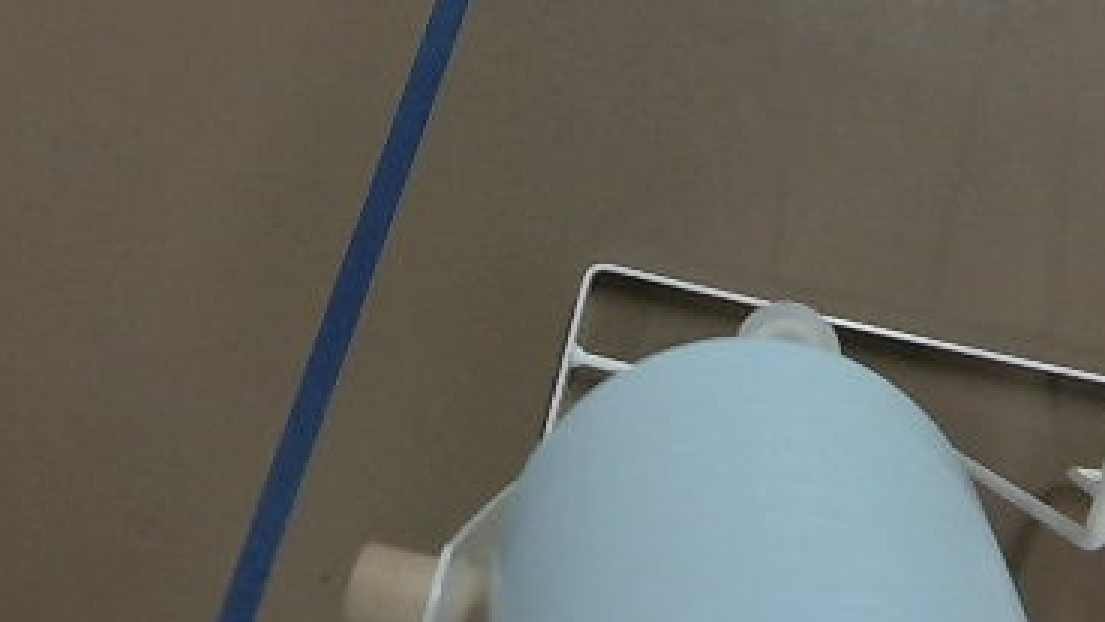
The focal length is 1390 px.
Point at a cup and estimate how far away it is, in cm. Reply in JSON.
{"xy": [761, 599], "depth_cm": 13.1}
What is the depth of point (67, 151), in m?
0.42
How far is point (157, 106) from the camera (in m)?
0.42
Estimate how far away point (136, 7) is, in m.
0.42
